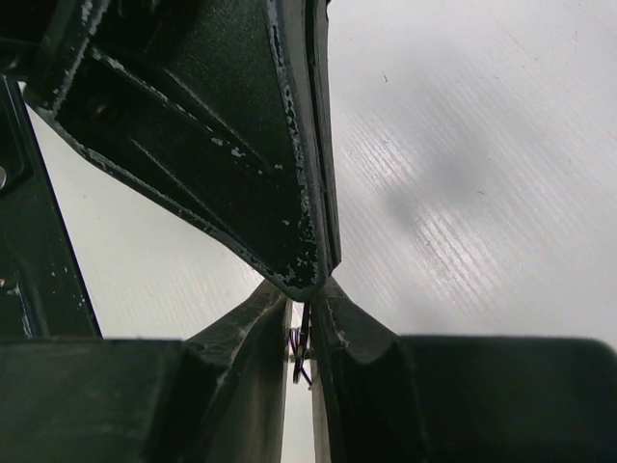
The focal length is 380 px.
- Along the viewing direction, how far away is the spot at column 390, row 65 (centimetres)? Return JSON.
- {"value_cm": 27.6}
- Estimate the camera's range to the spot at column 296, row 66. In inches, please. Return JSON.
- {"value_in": 3.3}
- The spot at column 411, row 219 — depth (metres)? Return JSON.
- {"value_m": 0.252}
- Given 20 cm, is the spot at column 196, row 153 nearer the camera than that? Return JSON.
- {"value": true}
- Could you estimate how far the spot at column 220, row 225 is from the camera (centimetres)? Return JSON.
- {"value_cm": 10.4}
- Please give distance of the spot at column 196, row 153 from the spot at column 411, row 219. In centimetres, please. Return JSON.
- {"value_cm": 18.3}
